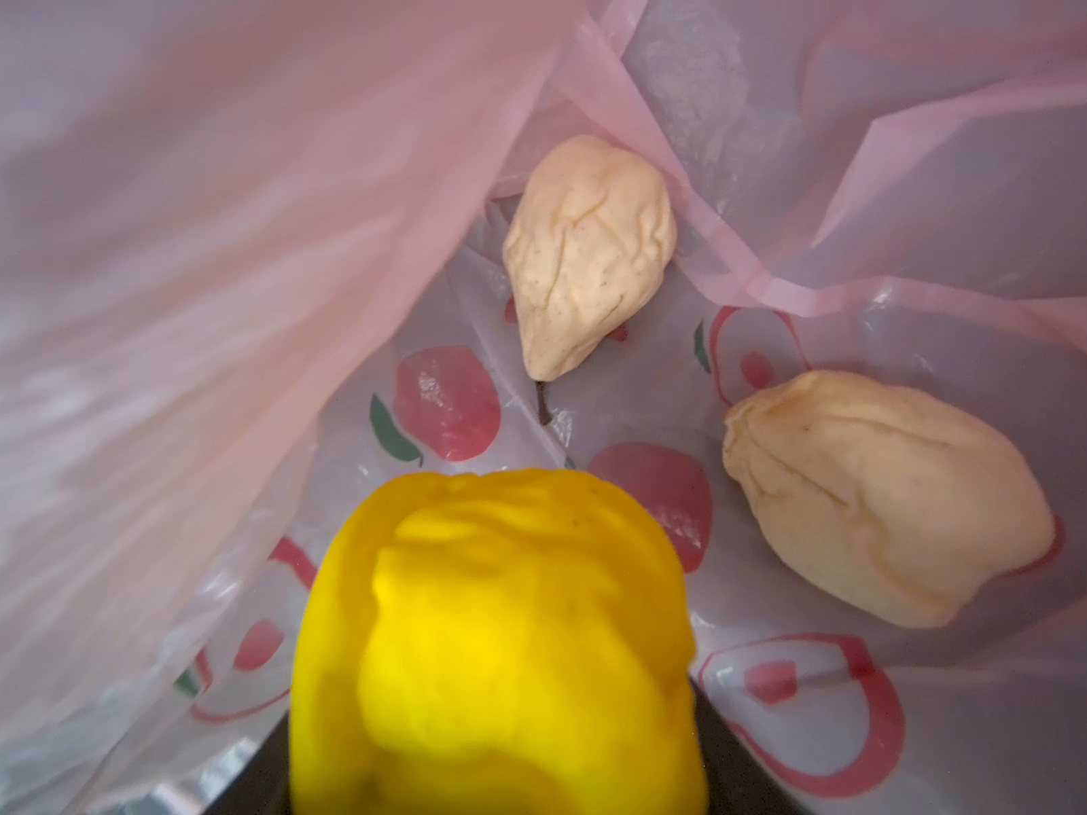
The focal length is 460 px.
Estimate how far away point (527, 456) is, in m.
0.211
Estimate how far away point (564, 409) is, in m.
0.211
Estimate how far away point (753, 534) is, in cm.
18.6
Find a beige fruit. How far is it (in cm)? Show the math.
Location: (899, 502)
Edges: (831, 593), (930, 396)
Size in pixels = √((930 - 831)² + (593 - 396)²) = 220 px
Real size ≈ 6.5 cm
Distance from the camera = focal length · real size / size in pixels = 460 · 6.5 / 220 = 13.6 cm
